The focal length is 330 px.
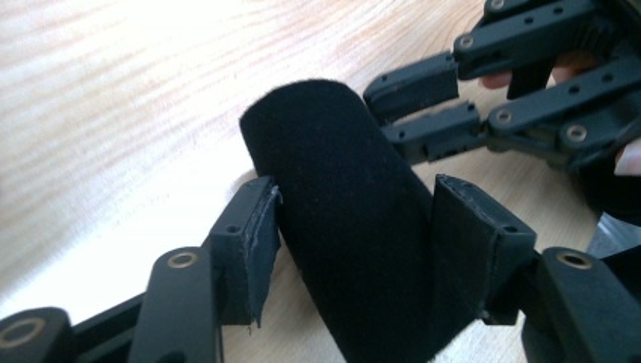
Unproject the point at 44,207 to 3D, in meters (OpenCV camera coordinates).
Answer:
(-0.096, 0.009, 0.113)

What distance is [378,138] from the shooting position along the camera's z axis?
0.12 m

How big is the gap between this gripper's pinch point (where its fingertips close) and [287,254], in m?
0.04

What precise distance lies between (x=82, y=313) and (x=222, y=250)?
7.5 centimetres

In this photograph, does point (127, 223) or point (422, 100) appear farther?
point (422, 100)

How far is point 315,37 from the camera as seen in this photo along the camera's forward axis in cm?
17.8

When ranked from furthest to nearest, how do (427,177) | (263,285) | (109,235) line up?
(427,177) → (109,235) → (263,285)

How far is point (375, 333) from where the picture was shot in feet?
0.31

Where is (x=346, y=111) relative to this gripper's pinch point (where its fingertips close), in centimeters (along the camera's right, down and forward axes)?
(0.0, -3.2, 0.2)

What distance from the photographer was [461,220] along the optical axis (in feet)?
0.26

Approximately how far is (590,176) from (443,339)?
17.2 centimetres

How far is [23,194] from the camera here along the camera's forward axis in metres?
0.11

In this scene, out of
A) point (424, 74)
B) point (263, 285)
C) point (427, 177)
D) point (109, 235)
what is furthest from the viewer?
point (427, 177)

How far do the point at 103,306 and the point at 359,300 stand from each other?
0.09m

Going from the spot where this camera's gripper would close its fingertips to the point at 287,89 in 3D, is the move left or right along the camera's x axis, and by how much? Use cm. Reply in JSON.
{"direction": "left", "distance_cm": 2.1}

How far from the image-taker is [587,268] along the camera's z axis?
0.06 m

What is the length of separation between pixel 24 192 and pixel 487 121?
167 mm

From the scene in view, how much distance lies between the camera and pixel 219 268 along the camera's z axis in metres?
0.07

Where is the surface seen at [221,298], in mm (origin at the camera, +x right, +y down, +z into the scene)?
(-20, 24, 68)

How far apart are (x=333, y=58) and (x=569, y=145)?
0.380 feet

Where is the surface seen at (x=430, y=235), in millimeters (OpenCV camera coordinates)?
(31, 15, 92)

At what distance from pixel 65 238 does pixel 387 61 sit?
0.17 m

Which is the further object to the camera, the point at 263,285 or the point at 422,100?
the point at 422,100

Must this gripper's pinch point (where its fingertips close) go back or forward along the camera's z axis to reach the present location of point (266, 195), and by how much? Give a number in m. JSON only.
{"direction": "back", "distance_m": 0.024}

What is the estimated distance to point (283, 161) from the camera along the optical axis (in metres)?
0.11

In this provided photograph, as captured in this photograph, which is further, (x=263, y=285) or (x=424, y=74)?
(x=424, y=74)

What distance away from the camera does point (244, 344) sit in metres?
0.12
